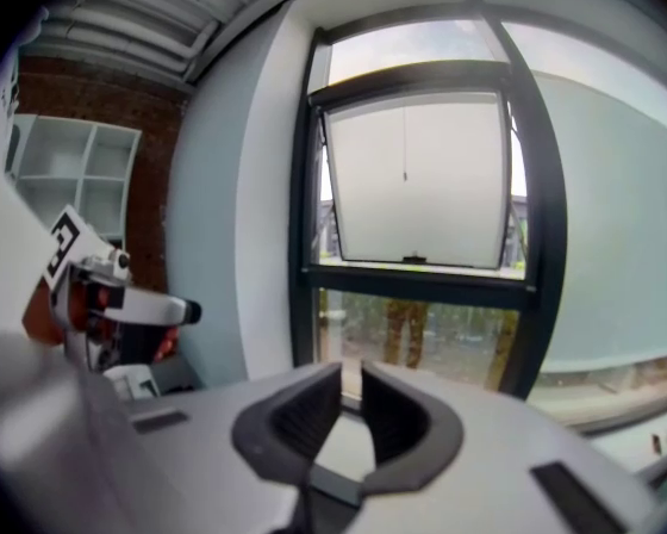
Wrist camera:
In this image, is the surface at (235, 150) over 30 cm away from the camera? yes
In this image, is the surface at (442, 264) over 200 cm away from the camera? no
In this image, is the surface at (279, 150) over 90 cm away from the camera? no
